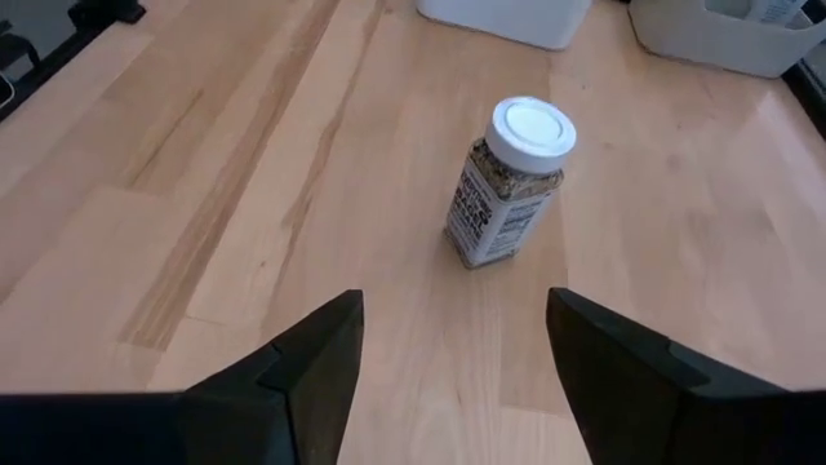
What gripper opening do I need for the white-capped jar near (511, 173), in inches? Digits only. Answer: 2.1
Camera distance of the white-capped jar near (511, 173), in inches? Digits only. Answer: 8.6
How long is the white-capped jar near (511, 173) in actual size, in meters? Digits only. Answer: 0.111
